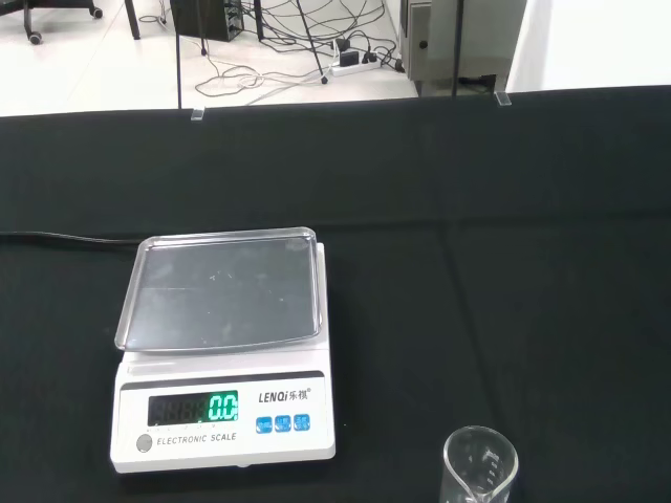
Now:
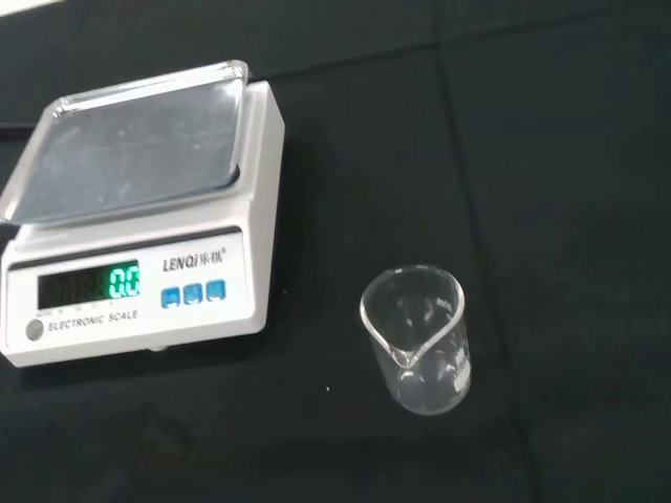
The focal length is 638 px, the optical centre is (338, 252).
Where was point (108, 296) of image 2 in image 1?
[207, 418]
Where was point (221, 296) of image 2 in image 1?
[306, 427]
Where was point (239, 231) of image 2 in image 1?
[321, 375]
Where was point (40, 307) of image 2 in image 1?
[149, 423]
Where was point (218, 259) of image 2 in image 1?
[304, 396]
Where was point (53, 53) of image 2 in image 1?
[97, 169]
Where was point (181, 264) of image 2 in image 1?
[274, 398]
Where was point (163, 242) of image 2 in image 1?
[258, 378]
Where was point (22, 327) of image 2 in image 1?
[133, 440]
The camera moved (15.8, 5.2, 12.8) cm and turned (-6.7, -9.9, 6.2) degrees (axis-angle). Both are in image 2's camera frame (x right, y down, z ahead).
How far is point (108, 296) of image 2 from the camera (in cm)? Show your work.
In image 1: (207, 418)
Lens distortion: small
With the camera's turn undone = (207, 418) rotated by (6.7, 9.9, -6.2) degrees = (335, 345)
Disparity in x = 335 - 108 = 227 px
Pixels from centre = 335 - 338 = -3 px
Depth = (focal length * move right - pixels from centre * move ahead) / disparity = (638 * 15.8 - (-3) * 12.8) / 227 = (10080.4 - (-38.4)) / 227 = 10118.8 / 227 = 44.6 cm
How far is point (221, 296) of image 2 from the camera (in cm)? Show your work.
In image 1: (306, 427)
Lens distortion: small
With the camera's turn undone = (306, 427) rotated by (6.7, 9.9, -6.2) degrees = (431, 346)
Disparity in x = 431 - 221 = 210 px
Pixels from centre = 431 - 338 = 93 px
Depth = (focal length * move right - pixels from centre * move ahead) / disparity = (638 * 15.8 - 93 * 12.8) / 210 = (10080.4 - 1190.4) / 210 = 8890 / 210 = 42.3 cm
